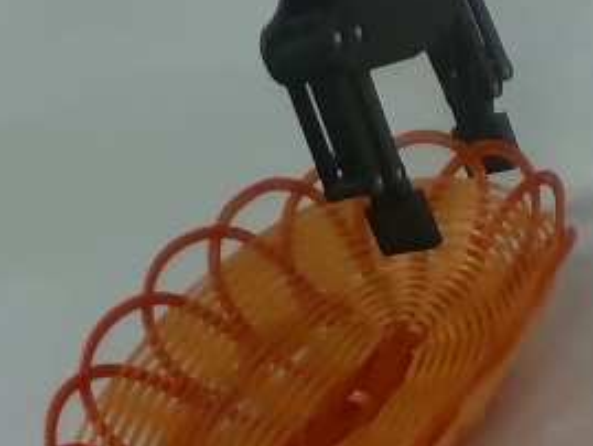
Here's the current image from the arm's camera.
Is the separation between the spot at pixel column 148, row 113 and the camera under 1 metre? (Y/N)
Y
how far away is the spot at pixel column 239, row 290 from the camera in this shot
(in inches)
The spot at pixel column 239, row 290 sits about 16.4 inches away.
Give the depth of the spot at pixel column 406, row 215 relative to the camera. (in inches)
That's 14.8 inches.
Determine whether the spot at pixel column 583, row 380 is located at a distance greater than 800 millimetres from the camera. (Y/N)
N
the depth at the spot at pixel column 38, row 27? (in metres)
It's 0.694 metres away.
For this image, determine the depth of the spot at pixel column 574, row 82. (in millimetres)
About 500 millimetres.
